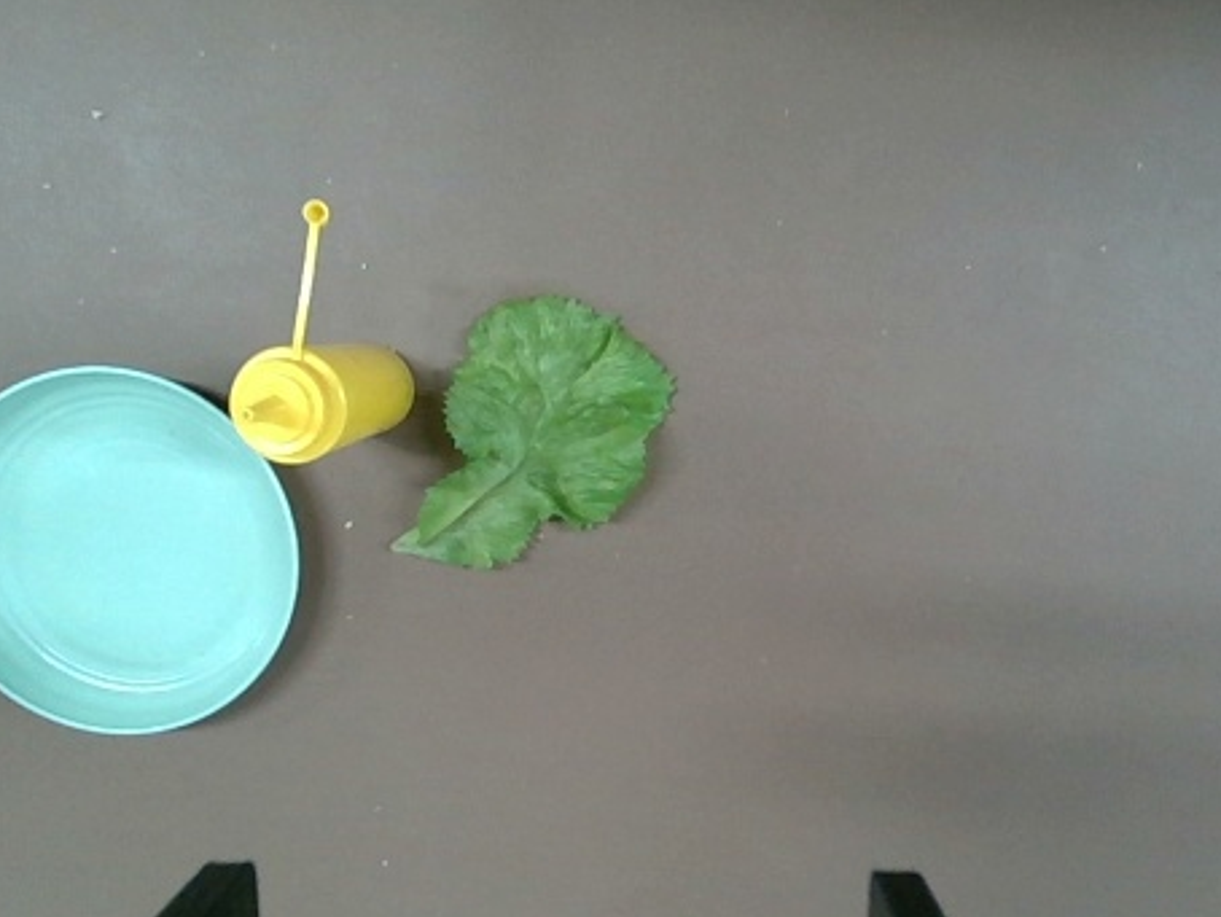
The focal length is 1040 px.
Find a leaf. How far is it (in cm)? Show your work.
Pixel: (555, 404)
Edges: (500, 563), (591, 308)
Apparent size = √((591 - 500)² + (563 - 308)²) = 271 px
Real size ≈ 14.4 cm
Depth = focal length × real size / apparent size = 1040 × 14.4 / 271 = 55.3 cm
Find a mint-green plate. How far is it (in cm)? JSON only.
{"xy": [111, 549], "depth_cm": 56.2}
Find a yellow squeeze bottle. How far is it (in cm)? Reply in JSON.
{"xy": [302, 402], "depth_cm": 41.0}
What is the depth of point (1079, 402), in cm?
55.6
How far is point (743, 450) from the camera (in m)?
0.56
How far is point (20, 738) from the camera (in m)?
0.59
